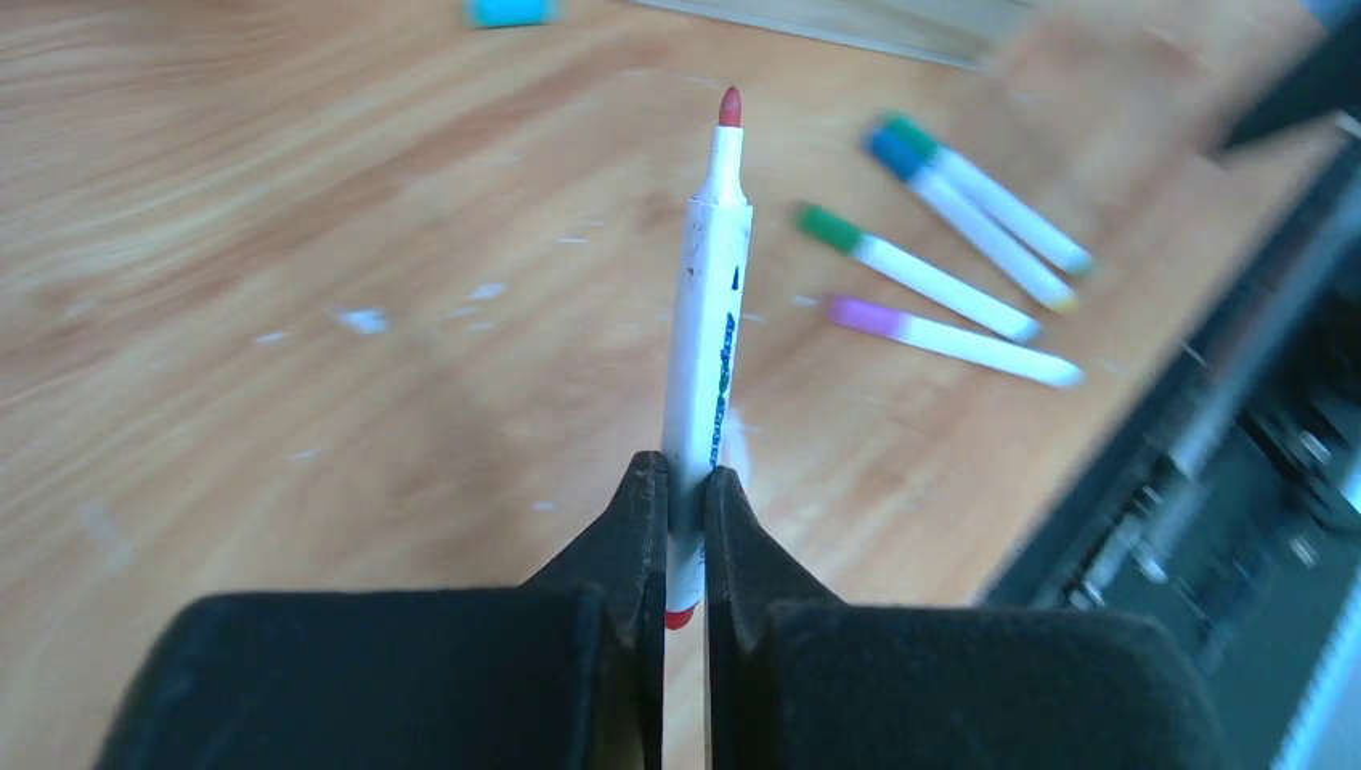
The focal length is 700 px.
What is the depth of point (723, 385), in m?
0.14
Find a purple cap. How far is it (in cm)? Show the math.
Location: (853, 313)
Edge pixels: (827, 306), (901, 327)
Size in the image = √((901 − 827)² + (327 − 306)²) = 77 px
Real size ≈ 3.2 cm
Depth = focal length × real size ÷ size in the image = 700 × 3.2 ÷ 77 = 29.1 cm
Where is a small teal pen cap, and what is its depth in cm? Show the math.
Location: (886, 145)
Edge pixels: (870, 133), (915, 172)
Size in the image = √((915 − 870)² + (172 − 133)²) = 60 px
Real size ≈ 2.7 cm
Depth = focal length × real size ÷ size in the image = 700 × 2.7 ÷ 60 = 31.5 cm
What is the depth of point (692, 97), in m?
0.29
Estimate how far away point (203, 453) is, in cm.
20.6
